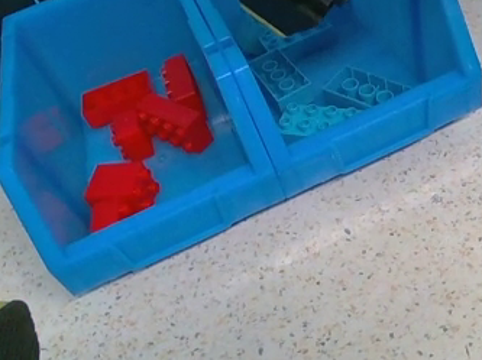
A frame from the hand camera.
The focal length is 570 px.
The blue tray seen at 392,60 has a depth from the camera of 48cm.
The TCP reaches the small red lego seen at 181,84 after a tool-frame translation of 10cm left, 11cm down and 37cm forward.
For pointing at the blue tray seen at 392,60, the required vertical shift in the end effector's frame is down.
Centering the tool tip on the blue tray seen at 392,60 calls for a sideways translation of 7cm right.
